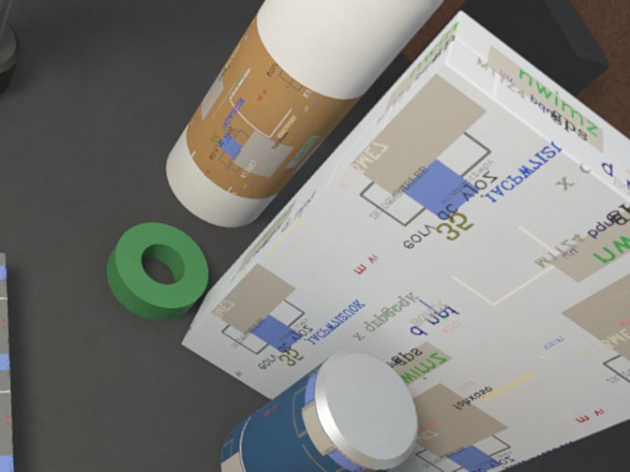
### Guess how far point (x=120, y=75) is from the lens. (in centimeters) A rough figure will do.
58cm

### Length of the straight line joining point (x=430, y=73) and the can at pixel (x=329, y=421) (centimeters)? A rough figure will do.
18cm

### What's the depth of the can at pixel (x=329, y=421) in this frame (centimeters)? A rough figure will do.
36cm

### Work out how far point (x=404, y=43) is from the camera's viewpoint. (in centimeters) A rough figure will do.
43cm

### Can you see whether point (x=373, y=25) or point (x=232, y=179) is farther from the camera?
Point (x=232, y=179)

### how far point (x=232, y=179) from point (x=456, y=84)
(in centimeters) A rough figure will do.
25cm

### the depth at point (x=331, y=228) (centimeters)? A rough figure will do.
37cm

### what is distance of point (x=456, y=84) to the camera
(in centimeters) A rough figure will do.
29cm

